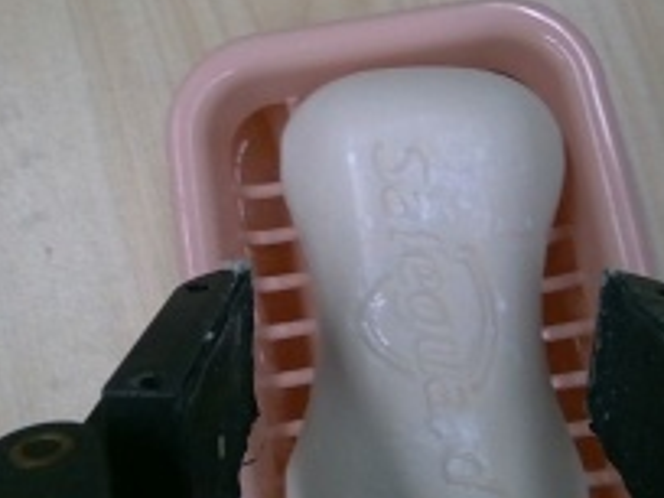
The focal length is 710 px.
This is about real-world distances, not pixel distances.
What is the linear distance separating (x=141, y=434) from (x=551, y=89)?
0.337ft

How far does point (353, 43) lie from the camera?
135 millimetres

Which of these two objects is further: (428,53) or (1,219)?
(1,219)

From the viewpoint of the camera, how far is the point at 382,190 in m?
0.114

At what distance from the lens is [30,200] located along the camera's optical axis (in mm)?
168

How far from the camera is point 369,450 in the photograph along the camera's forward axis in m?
0.110

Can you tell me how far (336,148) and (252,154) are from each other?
0.025 m

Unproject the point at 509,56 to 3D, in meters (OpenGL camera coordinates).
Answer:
(0.034, 0.037, -0.137)

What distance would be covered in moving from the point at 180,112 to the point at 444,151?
0.169 ft

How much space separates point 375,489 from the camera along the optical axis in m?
0.109

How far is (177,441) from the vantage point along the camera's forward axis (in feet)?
0.222

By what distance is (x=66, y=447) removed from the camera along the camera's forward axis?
0.214ft

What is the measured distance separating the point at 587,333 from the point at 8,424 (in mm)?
127

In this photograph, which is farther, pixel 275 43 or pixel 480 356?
pixel 275 43

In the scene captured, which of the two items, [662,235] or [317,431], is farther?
[662,235]

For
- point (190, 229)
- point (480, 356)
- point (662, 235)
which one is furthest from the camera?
point (662, 235)

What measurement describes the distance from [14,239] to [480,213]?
4.39 inches

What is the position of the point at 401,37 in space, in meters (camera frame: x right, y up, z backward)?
(0.013, 0.040, -0.135)

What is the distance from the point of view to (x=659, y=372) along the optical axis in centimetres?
8.0

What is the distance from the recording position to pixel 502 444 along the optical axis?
107 millimetres

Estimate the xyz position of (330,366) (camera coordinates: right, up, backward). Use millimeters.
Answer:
(0, -19, -115)

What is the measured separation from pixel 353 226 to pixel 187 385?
0.051 metres

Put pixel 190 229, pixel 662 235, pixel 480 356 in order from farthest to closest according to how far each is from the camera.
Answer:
pixel 662 235, pixel 190 229, pixel 480 356
